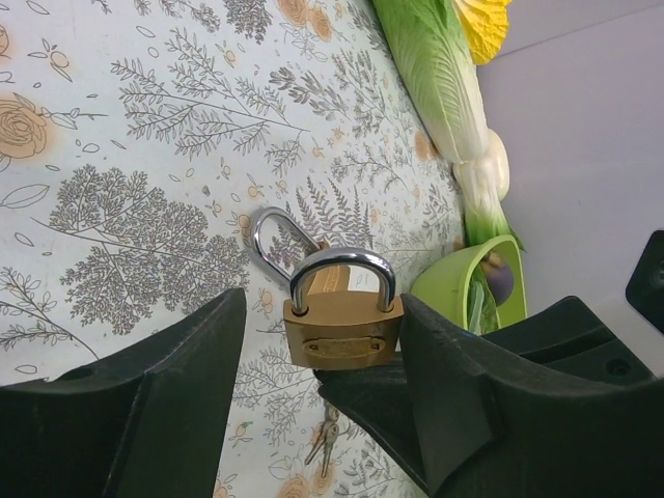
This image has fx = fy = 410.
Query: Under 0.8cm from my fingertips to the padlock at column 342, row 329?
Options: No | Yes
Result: No
